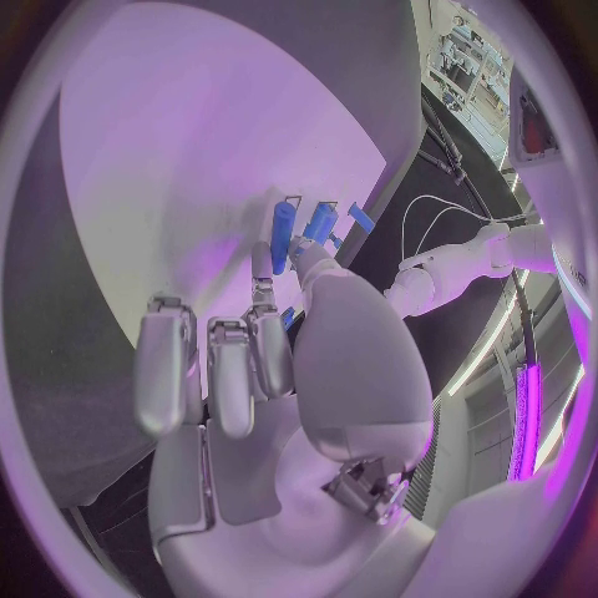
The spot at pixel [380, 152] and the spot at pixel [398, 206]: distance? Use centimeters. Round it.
The distance is about 49 cm.
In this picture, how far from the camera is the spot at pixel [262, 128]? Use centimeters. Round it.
7 cm from the camera.
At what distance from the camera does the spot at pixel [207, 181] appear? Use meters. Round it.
Maybe 0.07 m.
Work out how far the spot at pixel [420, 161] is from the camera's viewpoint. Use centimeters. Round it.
Roughly 47 cm.
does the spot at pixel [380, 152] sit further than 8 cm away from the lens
yes
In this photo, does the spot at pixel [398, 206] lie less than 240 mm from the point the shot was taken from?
no
